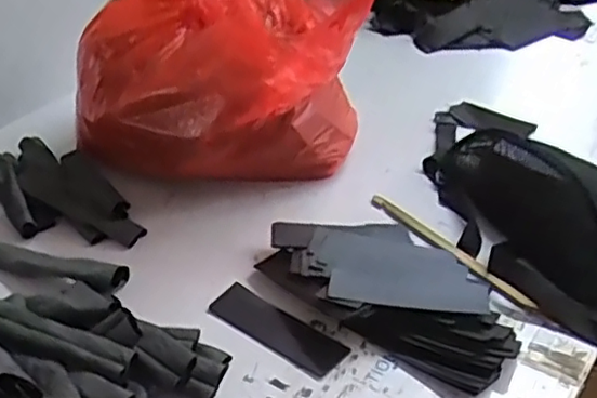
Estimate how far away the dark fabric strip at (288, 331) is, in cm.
68.2
